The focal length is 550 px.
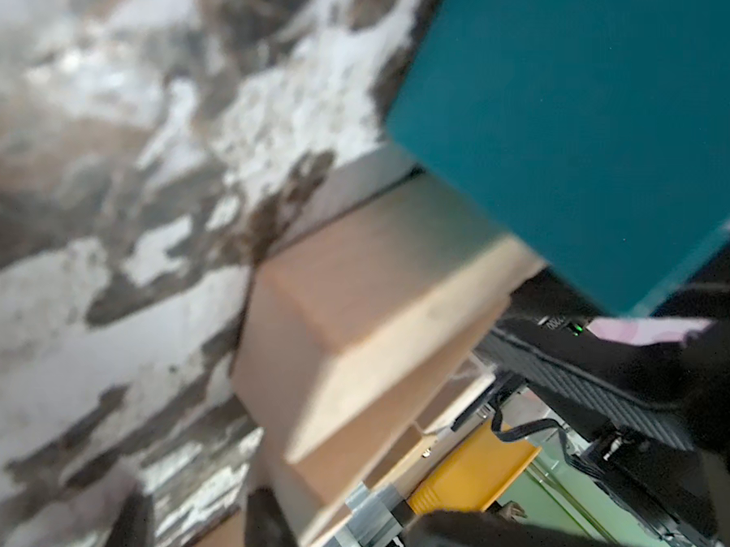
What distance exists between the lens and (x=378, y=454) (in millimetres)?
103

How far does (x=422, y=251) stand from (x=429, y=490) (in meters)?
0.81

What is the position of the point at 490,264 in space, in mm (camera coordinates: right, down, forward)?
(16, -2, 84)

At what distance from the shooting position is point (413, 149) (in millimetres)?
64

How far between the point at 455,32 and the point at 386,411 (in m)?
0.07

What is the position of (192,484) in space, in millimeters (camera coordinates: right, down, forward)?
(-35, 40, 109)

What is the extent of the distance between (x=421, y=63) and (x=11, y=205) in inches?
1.71

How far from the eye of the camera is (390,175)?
0.08 m

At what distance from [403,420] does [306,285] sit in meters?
0.05

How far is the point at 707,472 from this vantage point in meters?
0.17

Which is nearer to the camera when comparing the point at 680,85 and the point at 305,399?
the point at 680,85

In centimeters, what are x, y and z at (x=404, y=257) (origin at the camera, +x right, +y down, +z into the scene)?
(0.4, -0.2, 7.2)

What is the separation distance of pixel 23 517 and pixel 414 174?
0.07m

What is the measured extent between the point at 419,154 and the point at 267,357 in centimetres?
3.0

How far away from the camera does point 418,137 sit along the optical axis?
2.48 inches

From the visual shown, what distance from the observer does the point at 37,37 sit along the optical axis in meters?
0.03

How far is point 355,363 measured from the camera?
0.07 meters

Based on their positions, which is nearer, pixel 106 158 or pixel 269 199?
pixel 106 158

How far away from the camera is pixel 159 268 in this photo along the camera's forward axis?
2.00 inches

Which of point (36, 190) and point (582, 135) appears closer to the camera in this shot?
point (36, 190)

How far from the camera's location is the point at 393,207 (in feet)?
0.25
